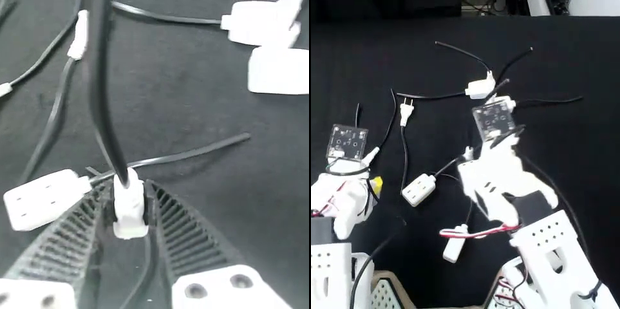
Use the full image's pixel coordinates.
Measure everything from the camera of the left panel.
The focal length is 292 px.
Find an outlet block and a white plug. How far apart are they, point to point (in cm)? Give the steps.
Outlet block: at (45, 199), depth ~ 19.9 cm
White plug: at (128, 207), depth ~ 11.9 cm
Gap across the image ~ 6.3 cm
Depth gap = 19.9 - 11.9 = 8.0 cm
Total distance = sqrt(gap across the image**2 + depth gap**2) = sqrt(6.3**2 + 8.0**2) = 10.2 cm
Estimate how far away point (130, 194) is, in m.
0.118
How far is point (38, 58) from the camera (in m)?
0.253
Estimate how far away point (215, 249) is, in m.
0.089
